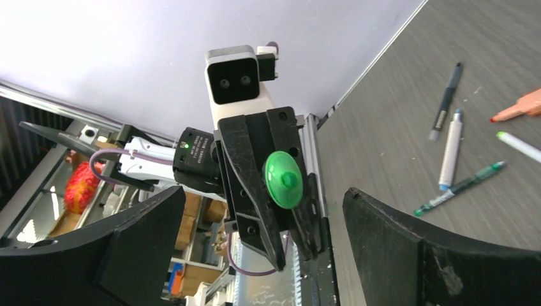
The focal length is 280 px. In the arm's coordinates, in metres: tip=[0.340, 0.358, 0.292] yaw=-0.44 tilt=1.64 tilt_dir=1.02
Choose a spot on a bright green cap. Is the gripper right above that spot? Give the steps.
Bright green cap: at (282, 171)
Going straight down, the gripper lands at: (271, 193)
Offset right in the picture ≈ 0.015 m
Offset up in the picture ≈ 0.004 m
Picture right, in the arm's axes = (cos(yaw), sin(yaw)) = (cos(-0.44), sin(-0.44)) = (0.905, -0.426)
Picture up, in the arm's axes = (-sin(yaw), cos(yaw)) = (0.426, 0.905)
Move = offset right · picture right + offset up · picture up = 0.015 · (0.905, -0.426) + 0.004 · (0.426, 0.905) = (0.015, -0.003) m
Goal = tip + move = (0.340, 0.358) + (0.015, -0.003) = (0.355, 0.355) m
Distance to move = √(0.015² + (-0.003)²) = 0.015 m
Lined up (within 0.02 m)? 0.015 < 0.02, so yes
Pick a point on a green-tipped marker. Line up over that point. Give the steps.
Green-tipped marker: at (492, 169)
Going straight down, the gripper lands at: (271, 193)
Offset right in the picture ≈ 0.038 m
Offset up in the picture ≈ 0.116 m
Picture right, in the arm's axes = (cos(yaw), sin(yaw)) = (cos(-0.44), sin(-0.44)) = (0.905, -0.426)
Picture up, in the arm's axes = (-sin(yaw), cos(yaw)) = (0.426, 0.905)
Move = offset right · picture right + offset up · picture up = 0.038 · (0.905, -0.426) + 0.116 · (0.426, 0.905) = (0.084, 0.089) m
Goal = tip + move = (0.340, 0.358) + (0.084, 0.089) = (0.424, 0.447) m
Distance to move = √(0.084² + 0.089²) = 0.122 m
Lined up before the move (within 0.02 m)? 0.122 ≥ 0.02, so no
